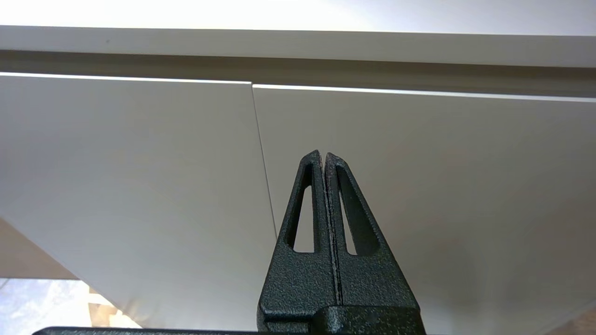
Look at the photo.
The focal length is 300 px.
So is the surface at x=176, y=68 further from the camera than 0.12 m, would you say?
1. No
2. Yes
2.
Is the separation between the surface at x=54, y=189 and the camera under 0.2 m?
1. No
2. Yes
1.
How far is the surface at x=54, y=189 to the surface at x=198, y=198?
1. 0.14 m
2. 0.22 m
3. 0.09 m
2.
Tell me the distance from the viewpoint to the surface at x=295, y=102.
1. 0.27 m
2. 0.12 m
1.
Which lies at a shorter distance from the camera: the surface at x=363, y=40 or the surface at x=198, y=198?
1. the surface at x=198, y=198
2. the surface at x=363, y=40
2.
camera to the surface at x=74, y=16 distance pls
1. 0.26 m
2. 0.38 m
1.
